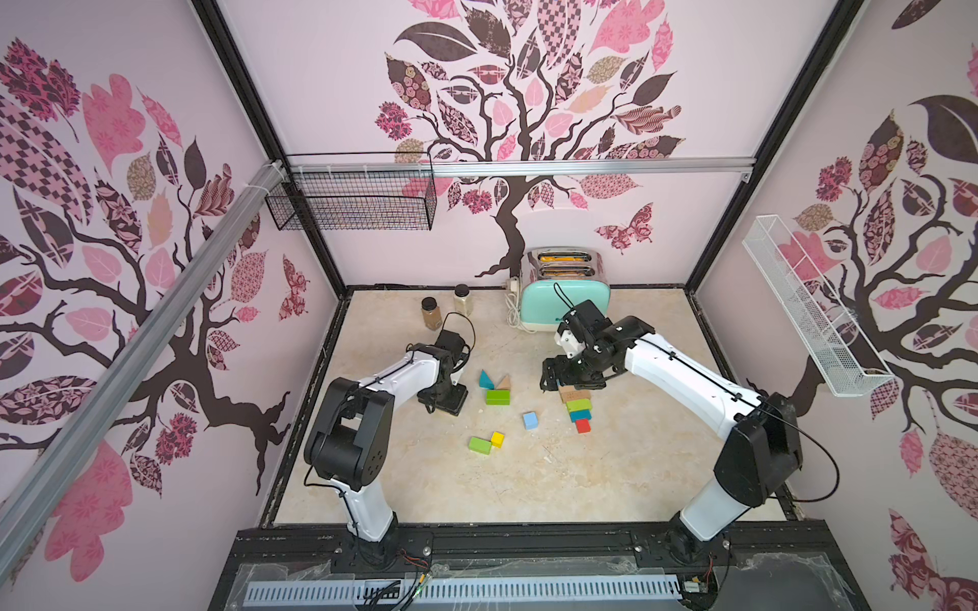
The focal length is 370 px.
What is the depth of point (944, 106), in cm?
56.6
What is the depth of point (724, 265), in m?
1.150
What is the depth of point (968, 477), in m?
0.542
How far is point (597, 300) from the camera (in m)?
1.031
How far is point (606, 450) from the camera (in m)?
0.888
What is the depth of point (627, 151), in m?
0.938
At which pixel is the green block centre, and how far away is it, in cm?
(483, 446), 88.6 cm
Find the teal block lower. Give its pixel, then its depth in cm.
(575, 416), 94.5 cm
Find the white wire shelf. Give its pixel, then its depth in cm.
(851, 368), 66.0 cm
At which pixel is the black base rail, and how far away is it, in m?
(785, 553), 0.746 m
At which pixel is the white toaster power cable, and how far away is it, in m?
(512, 295), 1.101 m
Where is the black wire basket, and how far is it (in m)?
(296, 203), 0.985 m
